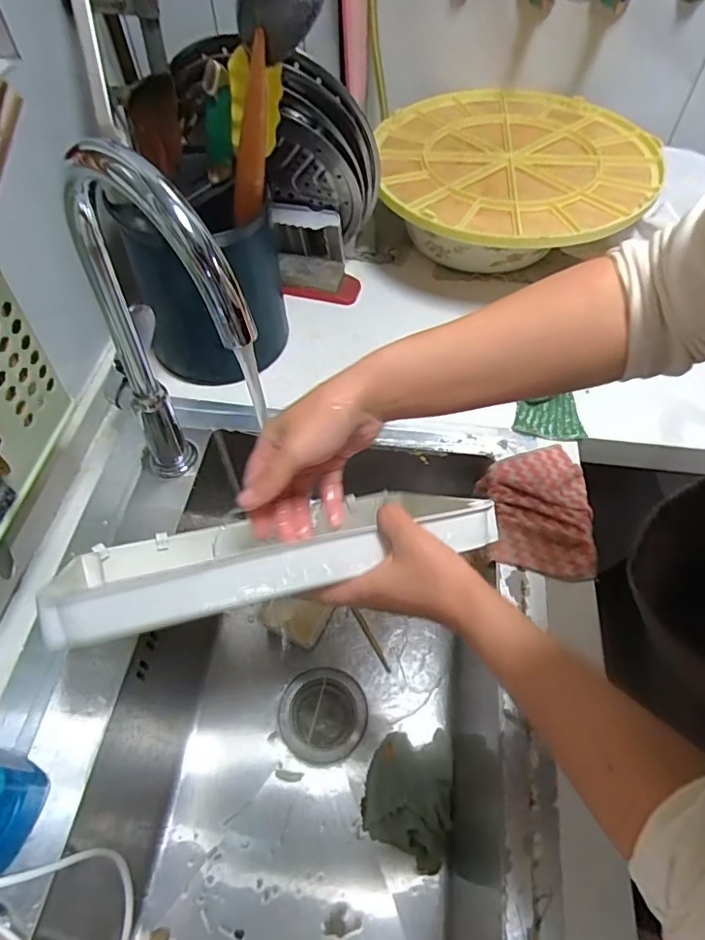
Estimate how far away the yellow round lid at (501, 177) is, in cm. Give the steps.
Edge pixels: (381, 169), (662, 169)
True size ≈ 40.3 cm
Apparent size = 662 − 381 = 281 px
Focal length ≈ 540 px
Distance from the camera = focal length × true size / apparent size = 540 × 40.3 / 281 = 77.4 cm
